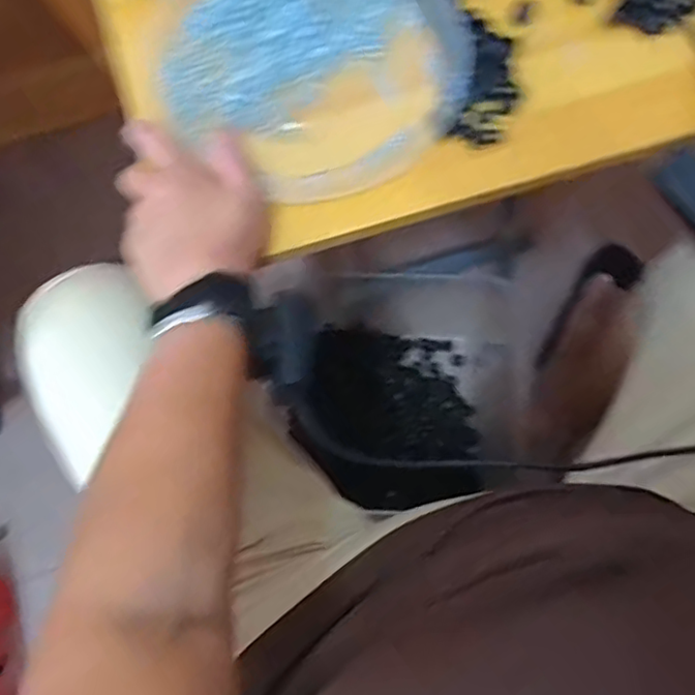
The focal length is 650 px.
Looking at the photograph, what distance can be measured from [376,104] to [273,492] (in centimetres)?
29.3

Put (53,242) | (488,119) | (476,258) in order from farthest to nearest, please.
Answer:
(53,242) > (476,258) > (488,119)

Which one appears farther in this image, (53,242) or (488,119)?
(53,242)

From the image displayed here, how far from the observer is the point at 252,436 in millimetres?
476

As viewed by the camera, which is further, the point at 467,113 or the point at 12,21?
the point at 12,21

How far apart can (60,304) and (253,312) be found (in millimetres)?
160

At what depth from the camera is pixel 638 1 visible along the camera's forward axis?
0.520 m

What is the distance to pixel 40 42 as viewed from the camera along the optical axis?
816 millimetres

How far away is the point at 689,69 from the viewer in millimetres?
486

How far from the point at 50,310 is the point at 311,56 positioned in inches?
10.64

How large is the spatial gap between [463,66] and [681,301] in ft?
0.779

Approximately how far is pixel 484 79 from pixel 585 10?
107mm

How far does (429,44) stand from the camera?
1.632ft

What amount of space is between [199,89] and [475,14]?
0.217 metres

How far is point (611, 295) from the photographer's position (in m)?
0.875

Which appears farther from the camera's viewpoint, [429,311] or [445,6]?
[429,311]

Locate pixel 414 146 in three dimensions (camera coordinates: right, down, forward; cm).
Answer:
(4.7, -14.4, 47.8)

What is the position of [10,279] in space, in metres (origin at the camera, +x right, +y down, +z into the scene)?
(-0.588, -0.118, 1.106)

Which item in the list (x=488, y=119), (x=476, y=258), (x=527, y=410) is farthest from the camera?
(x=476, y=258)

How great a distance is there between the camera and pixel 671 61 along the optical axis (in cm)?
49.7

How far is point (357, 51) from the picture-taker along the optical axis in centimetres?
49.9

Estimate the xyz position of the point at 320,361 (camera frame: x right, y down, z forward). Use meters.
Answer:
(-0.041, 0.021, 0.945)

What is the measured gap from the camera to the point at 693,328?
19.60 inches
